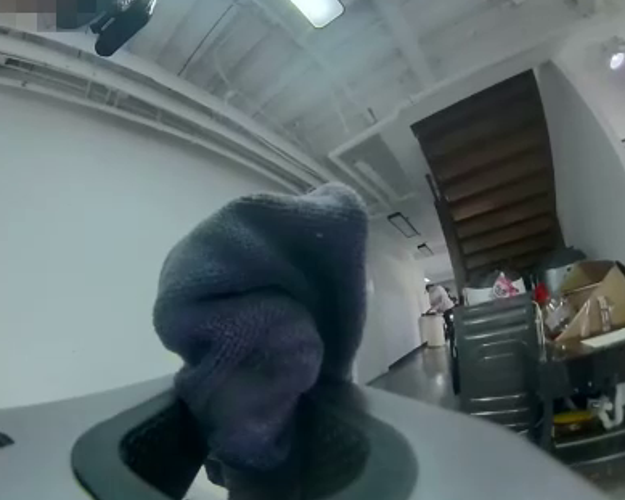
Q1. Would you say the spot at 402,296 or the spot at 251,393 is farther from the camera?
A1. The spot at 402,296

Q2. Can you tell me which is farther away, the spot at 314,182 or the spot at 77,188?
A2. The spot at 314,182

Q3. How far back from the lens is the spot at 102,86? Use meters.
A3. 0.97m

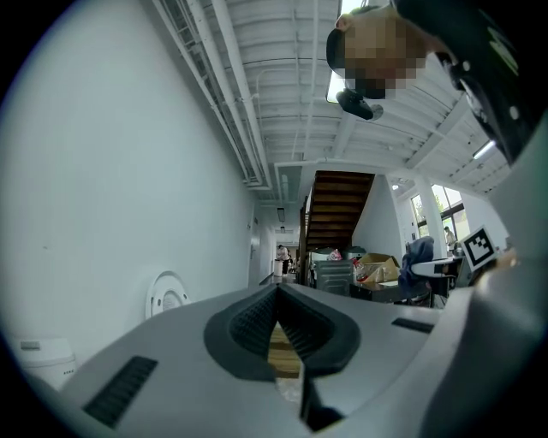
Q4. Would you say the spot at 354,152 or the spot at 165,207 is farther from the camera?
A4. The spot at 354,152

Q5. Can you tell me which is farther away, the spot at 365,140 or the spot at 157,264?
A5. The spot at 365,140

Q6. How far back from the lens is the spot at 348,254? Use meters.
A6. 2.36m

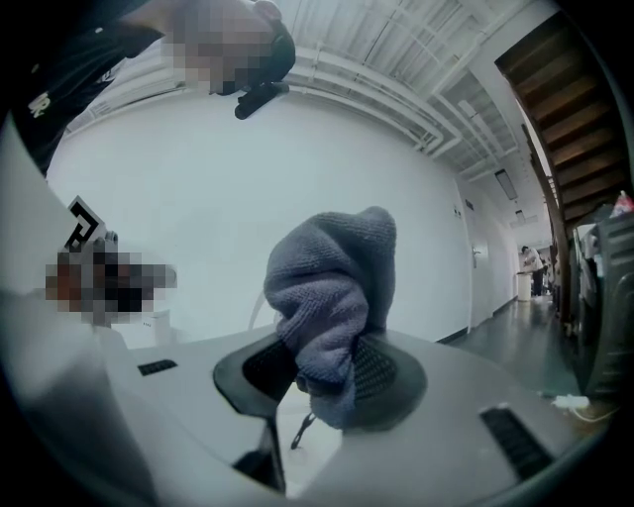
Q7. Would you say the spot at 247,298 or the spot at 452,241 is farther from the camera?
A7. The spot at 452,241

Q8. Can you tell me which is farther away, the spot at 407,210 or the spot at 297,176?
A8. The spot at 407,210

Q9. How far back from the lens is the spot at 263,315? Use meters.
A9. 0.58m

